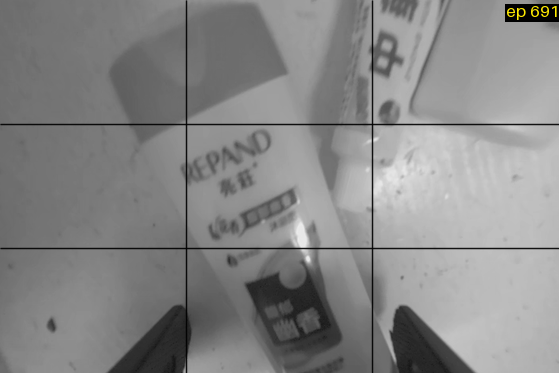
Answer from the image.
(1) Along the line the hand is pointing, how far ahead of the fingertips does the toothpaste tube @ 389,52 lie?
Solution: 0.014m
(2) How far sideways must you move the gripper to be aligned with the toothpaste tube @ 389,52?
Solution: 0.029m to the right
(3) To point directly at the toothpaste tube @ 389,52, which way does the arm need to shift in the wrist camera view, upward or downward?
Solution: up
